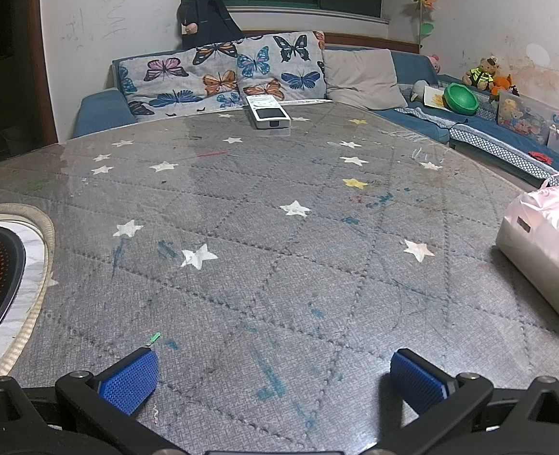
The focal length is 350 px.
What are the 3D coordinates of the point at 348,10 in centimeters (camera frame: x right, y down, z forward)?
(67.0, -213.6, 299.6)

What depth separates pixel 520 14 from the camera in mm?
1904

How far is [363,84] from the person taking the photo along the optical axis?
217.8cm

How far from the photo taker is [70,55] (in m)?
1.576

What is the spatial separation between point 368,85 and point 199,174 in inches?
85.43

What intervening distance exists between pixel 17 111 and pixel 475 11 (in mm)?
4114

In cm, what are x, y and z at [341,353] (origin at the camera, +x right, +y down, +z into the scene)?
(3.0, 5.9, 15.9)

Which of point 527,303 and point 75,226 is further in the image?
point 75,226

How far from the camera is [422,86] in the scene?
7.964 ft

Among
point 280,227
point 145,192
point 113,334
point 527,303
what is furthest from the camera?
point 145,192

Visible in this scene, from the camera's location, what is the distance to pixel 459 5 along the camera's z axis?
7.645ft

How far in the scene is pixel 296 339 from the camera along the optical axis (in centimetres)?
16.6

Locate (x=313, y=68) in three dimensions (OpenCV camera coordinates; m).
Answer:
(0.205, -0.964, 2.010)

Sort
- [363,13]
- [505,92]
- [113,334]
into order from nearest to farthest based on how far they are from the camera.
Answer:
1. [113,334]
2. [505,92]
3. [363,13]

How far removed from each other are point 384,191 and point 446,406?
258 millimetres

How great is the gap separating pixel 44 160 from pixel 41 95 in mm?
1665

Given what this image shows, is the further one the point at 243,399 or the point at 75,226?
the point at 75,226

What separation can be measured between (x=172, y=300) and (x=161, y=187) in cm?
15.2

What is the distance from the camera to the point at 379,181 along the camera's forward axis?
32.7cm

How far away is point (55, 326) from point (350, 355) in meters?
0.159

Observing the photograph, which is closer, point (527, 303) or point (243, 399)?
point (243, 399)

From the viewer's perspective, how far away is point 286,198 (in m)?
0.292

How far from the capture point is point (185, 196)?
0.964 ft
